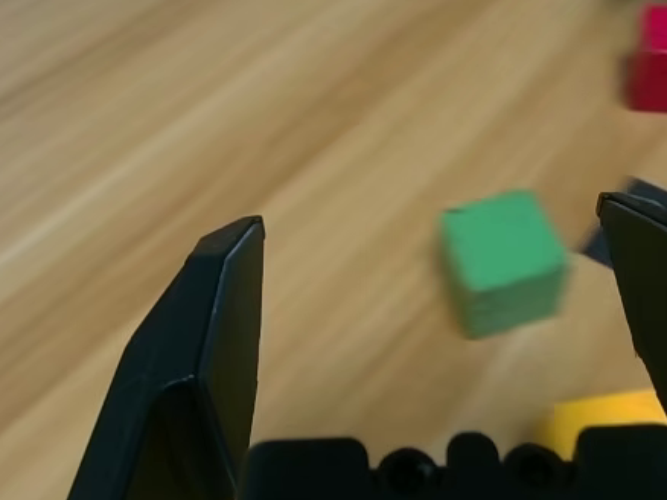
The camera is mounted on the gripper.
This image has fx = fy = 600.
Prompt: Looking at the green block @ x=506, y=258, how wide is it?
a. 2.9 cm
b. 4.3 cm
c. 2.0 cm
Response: b

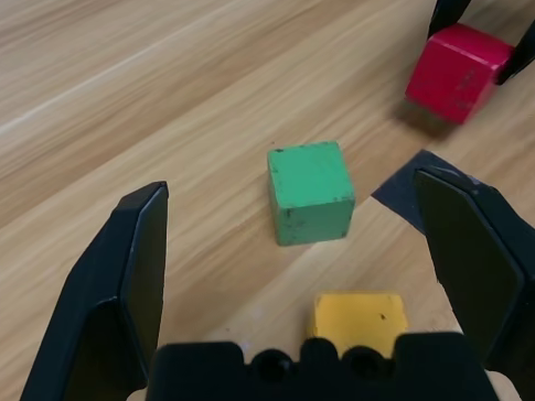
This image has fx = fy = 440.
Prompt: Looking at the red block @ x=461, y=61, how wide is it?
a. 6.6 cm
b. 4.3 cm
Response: b

